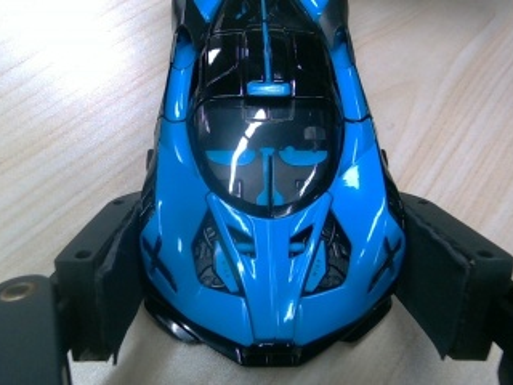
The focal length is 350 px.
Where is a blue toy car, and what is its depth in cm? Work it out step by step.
Location: (273, 236)
Endpoints: (146, 182), (393, 182)
Apparent size = 393 − 146 = 247 px
Physical size ≈ 5.9 cm
Depth = focal length × physical size / apparent size = 350 × 5.9 / 247 = 8.4 cm
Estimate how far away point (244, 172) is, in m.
0.083
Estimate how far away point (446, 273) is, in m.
0.068
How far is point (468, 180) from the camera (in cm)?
12.2
